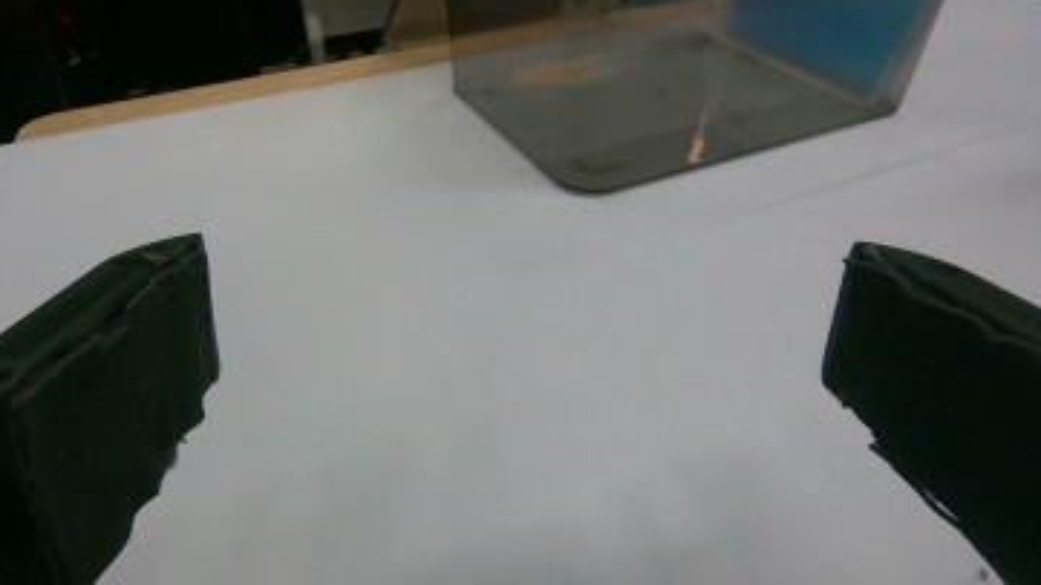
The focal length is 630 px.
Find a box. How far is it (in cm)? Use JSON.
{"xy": [702, 30], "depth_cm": 26.5}
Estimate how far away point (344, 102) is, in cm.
40.1
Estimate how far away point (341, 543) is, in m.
0.165
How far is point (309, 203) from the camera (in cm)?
30.4
